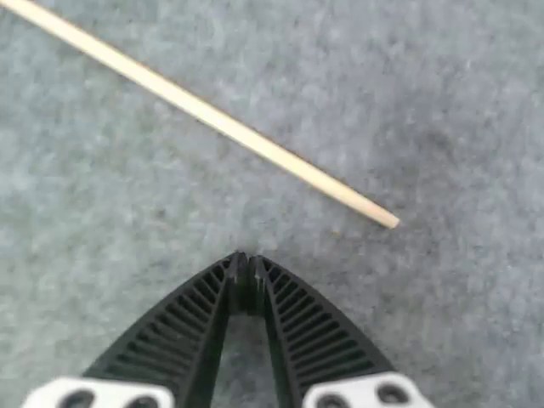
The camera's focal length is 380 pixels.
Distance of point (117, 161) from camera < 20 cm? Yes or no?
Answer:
Yes
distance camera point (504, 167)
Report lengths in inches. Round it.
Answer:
6 in
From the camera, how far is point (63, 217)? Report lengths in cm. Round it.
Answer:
13 cm
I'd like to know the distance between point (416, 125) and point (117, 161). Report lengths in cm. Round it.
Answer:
12 cm
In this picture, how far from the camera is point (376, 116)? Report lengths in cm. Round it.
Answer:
15 cm
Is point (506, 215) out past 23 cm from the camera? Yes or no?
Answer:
No
